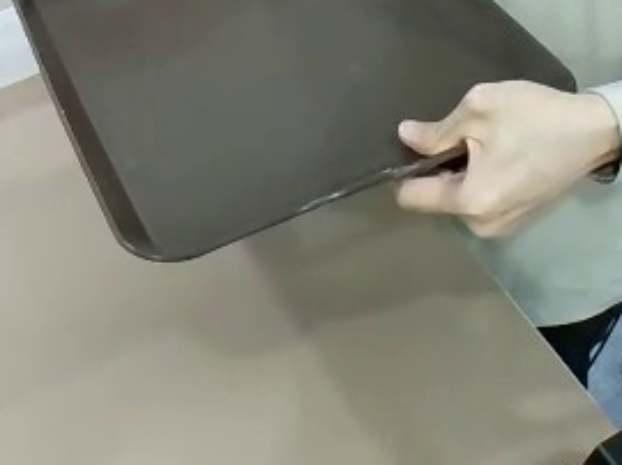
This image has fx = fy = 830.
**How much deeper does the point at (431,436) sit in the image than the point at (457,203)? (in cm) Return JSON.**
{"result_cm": 8.9}

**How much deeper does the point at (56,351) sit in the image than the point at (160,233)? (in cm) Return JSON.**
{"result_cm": 16.3}

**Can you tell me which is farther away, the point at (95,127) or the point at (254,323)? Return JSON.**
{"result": "point at (254,323)"}

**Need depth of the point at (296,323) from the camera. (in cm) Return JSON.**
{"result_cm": 62.6}

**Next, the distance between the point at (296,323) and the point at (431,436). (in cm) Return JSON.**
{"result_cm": 13.8}

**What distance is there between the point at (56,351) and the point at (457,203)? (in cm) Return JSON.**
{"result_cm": 34.0}

